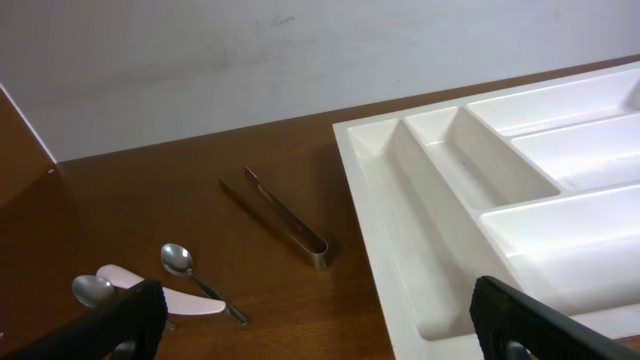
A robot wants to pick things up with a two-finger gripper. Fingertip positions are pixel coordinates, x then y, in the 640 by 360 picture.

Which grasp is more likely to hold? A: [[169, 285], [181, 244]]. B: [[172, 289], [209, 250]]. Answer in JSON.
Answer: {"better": "A", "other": "slips"}

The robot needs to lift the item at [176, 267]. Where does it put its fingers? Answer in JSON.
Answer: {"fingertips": [[157, 276], [199, 250]]}

